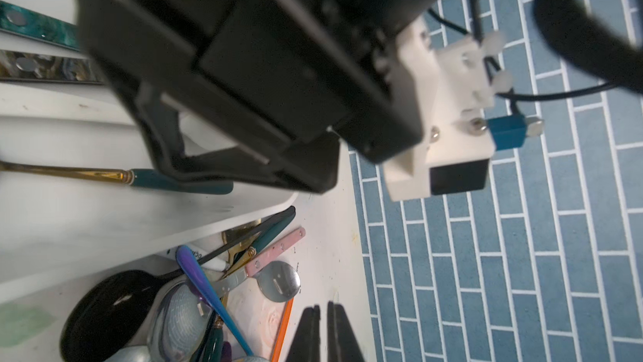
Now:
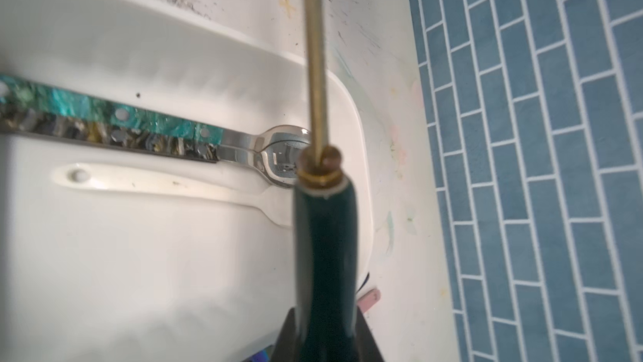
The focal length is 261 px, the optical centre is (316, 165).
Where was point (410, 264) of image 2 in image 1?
[329, 213]
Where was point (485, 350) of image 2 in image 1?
[387, 281]
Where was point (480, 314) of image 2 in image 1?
[383, 253]
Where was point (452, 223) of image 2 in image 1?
[362, 180]
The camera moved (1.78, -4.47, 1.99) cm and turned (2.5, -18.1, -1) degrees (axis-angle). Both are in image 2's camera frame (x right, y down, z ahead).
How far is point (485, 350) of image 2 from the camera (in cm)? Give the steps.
In image 1: (387, 281)
Lens distortion: small, but non-square pixels can throw off triangulation
Estimated depth ≈ 46.8 cm
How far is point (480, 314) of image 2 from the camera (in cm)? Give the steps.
In image 1: (383, 253)
Lens distortion: small, but non-square pixels can throw off triangulation
Estimated depth ≈ 47.3 cm
